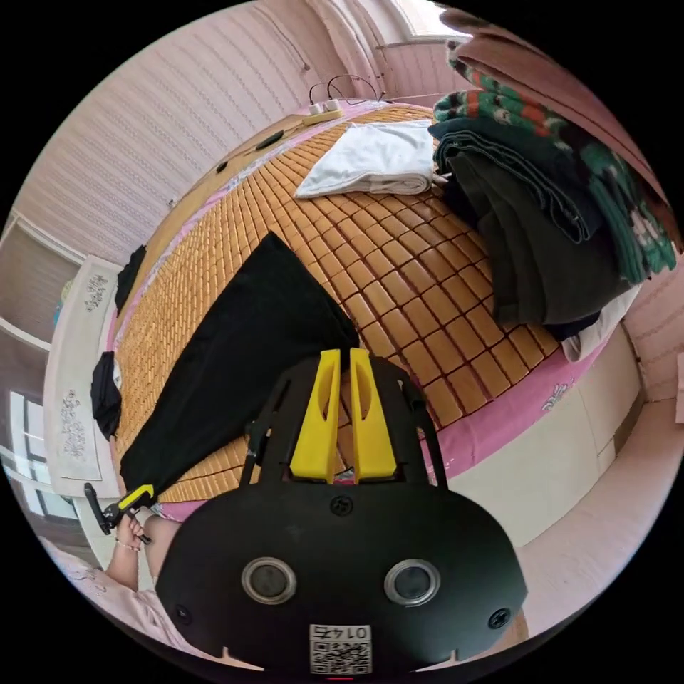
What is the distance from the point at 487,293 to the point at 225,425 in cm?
36.8

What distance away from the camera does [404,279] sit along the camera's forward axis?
0.208 m

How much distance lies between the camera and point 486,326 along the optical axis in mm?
165

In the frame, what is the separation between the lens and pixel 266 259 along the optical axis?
294mm

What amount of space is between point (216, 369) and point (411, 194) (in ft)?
1.301

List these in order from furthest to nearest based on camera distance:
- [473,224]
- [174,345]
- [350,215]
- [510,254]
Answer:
[174,345], [350,215], [473,224], [510,254]

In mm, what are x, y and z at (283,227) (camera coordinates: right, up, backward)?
(-110, 220, -315)

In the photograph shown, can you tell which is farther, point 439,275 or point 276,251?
point 276,251

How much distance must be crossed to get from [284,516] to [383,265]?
0.783 ft

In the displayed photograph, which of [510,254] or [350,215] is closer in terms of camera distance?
[510,254]

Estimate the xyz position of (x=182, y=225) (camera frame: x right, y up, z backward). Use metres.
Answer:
(-0.780, 0.596, -0.665)

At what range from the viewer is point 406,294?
0.668 ft

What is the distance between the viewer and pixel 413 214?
224 millimetres

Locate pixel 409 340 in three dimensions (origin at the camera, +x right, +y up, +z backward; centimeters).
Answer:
(6.5, 0.9, -19.2)

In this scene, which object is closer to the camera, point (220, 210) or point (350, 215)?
point (350, 215)

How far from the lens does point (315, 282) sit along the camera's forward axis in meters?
0.244

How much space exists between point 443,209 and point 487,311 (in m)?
0.158

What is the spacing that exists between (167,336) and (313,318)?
0.470 meters

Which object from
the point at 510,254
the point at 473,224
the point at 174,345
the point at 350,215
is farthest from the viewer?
the point at 174,345

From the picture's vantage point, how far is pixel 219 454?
0.807 feet

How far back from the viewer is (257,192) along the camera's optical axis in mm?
416

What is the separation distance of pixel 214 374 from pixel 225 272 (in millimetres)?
214

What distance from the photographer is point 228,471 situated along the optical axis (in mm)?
234
